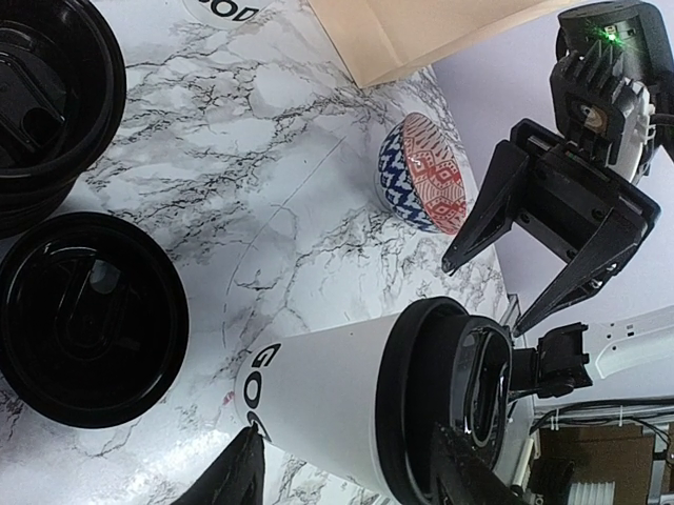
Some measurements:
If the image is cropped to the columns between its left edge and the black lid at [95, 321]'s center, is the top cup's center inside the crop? no
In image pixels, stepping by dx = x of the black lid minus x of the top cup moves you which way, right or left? left
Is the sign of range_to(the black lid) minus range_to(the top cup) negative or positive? negative
